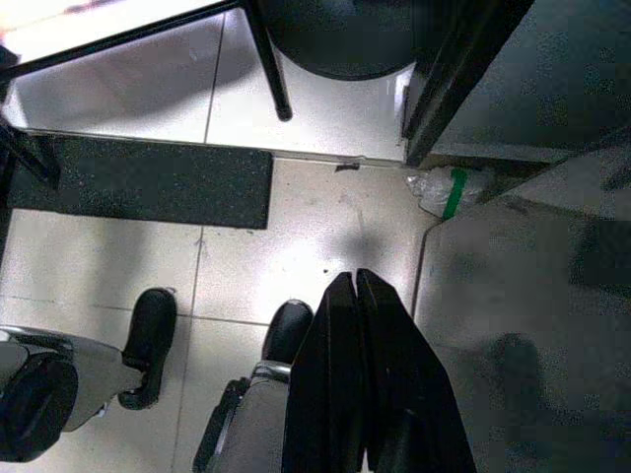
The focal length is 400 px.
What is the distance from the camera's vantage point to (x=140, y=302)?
64.3cm

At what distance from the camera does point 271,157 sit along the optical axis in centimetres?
66.0

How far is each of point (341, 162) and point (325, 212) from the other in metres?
0.088

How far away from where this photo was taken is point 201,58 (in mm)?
675

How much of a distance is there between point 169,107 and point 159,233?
0.212 metres

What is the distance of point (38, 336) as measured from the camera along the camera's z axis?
1.241ft

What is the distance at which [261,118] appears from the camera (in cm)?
65.5

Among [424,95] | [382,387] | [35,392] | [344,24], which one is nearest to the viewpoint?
[382,387]

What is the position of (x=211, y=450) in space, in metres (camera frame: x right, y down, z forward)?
(-0.067, 0.142, 0.256)

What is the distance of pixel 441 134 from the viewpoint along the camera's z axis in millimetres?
514

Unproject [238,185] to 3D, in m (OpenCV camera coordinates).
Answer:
(-0.127, -0.073, 0.651)

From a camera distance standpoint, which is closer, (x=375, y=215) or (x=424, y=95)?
(x=424, y=95)

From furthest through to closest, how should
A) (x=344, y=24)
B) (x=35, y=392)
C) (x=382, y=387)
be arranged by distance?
(x=344, y=24), (x=35, y=392), (x=382, y=387)

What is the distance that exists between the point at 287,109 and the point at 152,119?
232 mm

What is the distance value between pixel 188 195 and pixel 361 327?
2.030 feet

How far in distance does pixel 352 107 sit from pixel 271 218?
8.82 inches

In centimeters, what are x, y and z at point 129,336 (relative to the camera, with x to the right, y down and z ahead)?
(-29.4, 16.8, 62.8)

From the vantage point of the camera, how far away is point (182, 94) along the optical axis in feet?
2.199

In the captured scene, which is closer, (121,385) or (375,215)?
(121,385)

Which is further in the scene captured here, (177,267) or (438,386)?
(177,267)

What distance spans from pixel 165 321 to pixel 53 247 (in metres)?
0.242

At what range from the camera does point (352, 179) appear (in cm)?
67.1

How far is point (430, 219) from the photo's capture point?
0.655 meters
